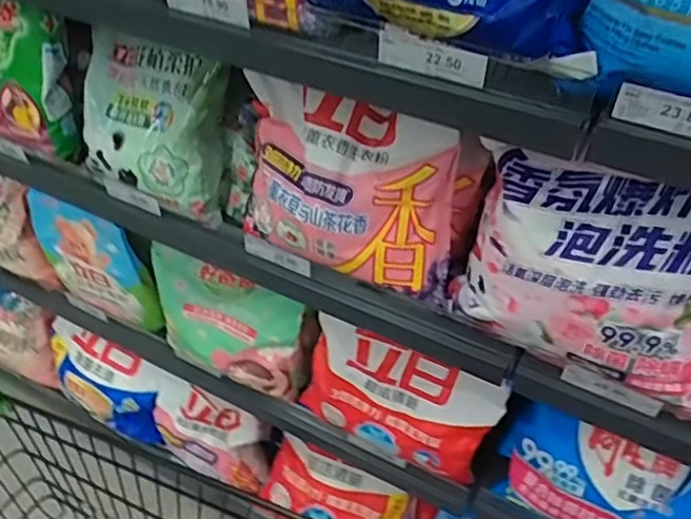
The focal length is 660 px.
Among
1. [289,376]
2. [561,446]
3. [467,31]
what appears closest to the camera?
[467,31]

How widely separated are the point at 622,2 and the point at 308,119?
13.73 inches

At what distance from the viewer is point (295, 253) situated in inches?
32.90

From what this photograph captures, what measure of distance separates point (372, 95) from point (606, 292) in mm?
295

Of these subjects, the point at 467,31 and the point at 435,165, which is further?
the point at 435,165

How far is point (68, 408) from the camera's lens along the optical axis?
1570mm

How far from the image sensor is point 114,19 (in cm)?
74.7

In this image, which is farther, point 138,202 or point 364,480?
point 364,480

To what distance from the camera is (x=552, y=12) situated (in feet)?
1.666

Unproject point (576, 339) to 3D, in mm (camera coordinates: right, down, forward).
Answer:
(236, 81, 681)

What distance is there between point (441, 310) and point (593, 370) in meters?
0.178

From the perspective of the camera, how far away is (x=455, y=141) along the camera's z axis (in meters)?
0.687

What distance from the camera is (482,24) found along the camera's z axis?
1.724ft

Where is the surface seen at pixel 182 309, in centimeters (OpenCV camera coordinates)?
(-26.6, 8.2, 106.6)

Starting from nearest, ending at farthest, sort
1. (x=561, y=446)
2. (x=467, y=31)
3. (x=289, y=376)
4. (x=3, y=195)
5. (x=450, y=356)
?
(x=467, y=31) → (x=450, y=356) → (x=561, y=446) → (x=289, y=376) → (x=3, y=195)

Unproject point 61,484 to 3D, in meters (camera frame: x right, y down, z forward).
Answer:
(-0.403, 0.319, 0.918)

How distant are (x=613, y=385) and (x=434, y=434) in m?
0.304

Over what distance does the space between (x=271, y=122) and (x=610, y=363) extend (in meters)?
0.464

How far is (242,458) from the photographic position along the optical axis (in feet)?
4.381

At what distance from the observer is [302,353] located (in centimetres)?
110.0

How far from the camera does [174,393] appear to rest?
4.333 ft

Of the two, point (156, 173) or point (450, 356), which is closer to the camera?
point (450, 356)

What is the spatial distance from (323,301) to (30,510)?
0.543 meters
